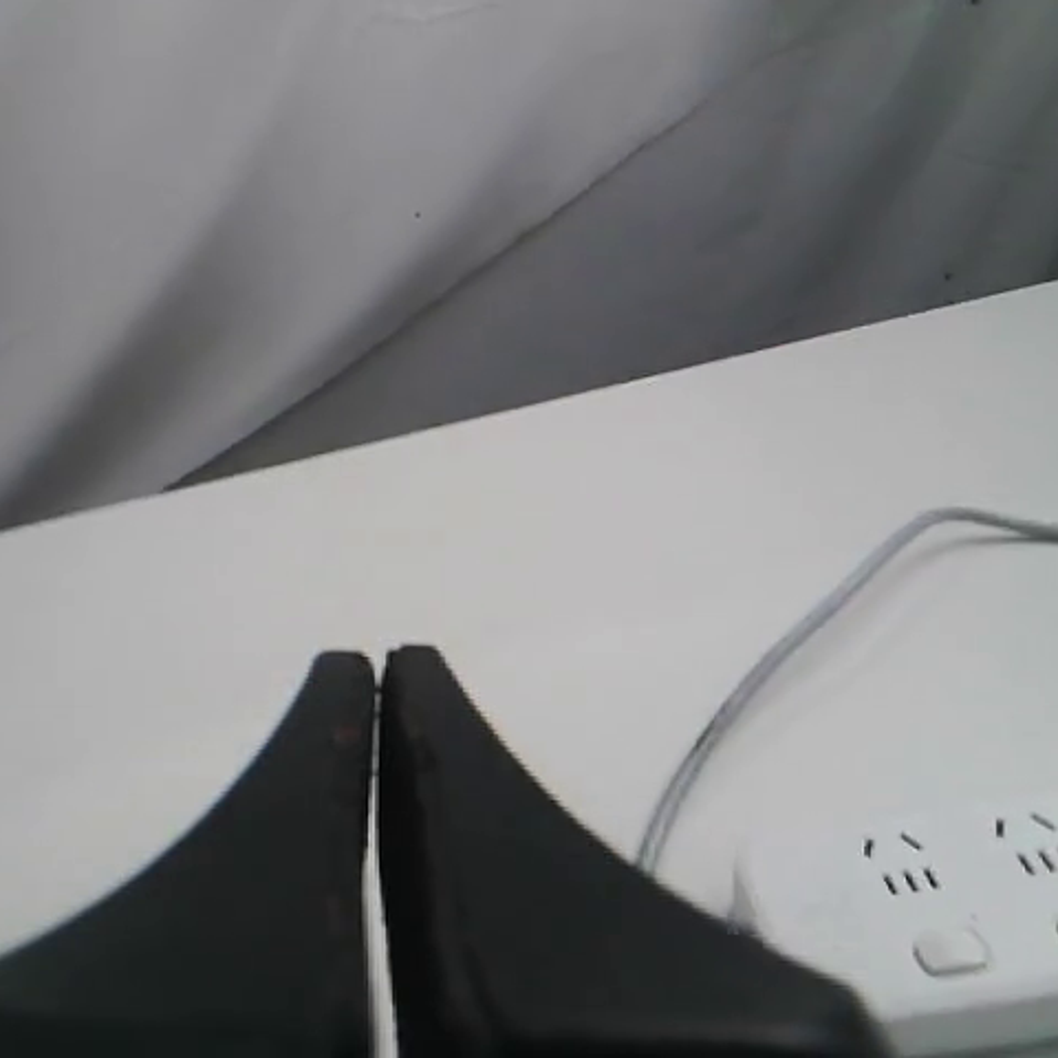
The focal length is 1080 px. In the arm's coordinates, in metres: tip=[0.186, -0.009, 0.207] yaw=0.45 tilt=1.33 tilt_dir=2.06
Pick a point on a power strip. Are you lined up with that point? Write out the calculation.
Power strip: pixel (937, 913)
Spot straight below the gripper: below the image
Gap right in the image ≈ 0.132 m
Gap up in the image ≈ 0.116 m
Image right, in the arm's axes = (cos(yaw), sin(yaw)) = (cos(0.45), sin(0.45)) = (0.900, 0.435)
Image up, in the arm's axes = (-sin(yaw), cos(yaw)) = (-0.435, 0.900)
Move = gap right * image right + gap up * image up = 0.132 * (0.900, 0.435) + 0.116 * (-0.435, 0.900) = (0.068, 0.162) m
Target = tip + move = (0.186, -0.009) + (0.068, 0.162) = (0.254, 0.153) m
Distance to move = sqrt(0.068^2 + 0.162^2) = 0.176 m
Lined up (within 0.02 m)? 0.176 >= 0.02, so no
